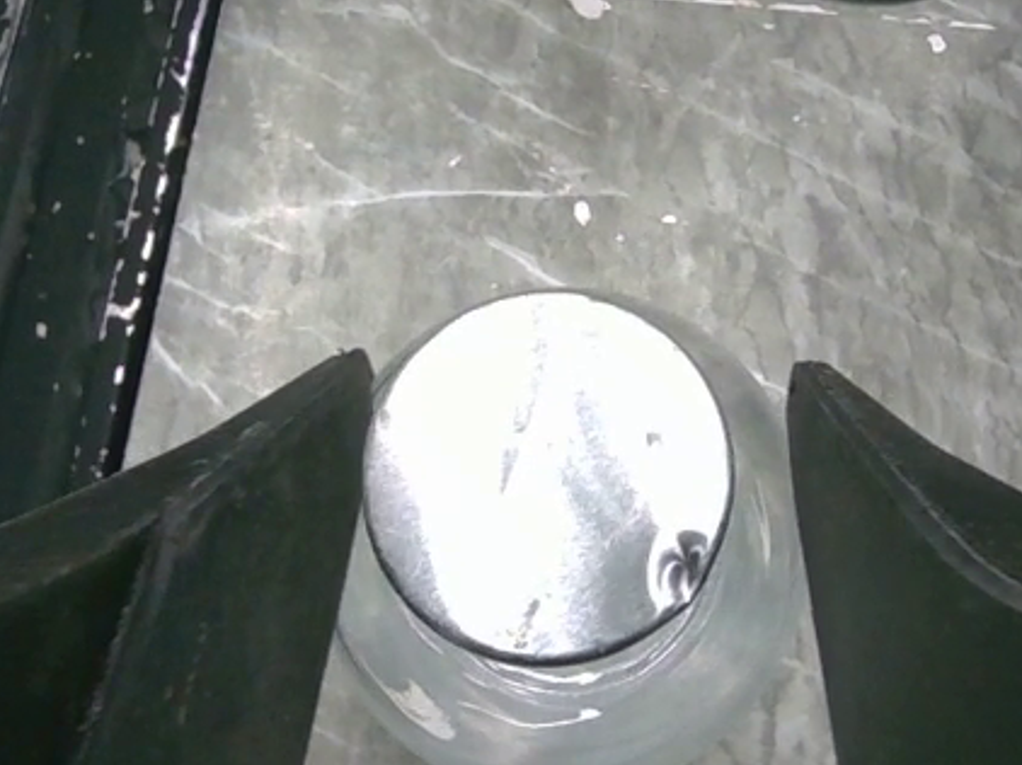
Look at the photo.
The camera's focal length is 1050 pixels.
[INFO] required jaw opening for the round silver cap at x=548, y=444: 0.03 m
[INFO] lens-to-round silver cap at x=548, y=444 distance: 0.09 m
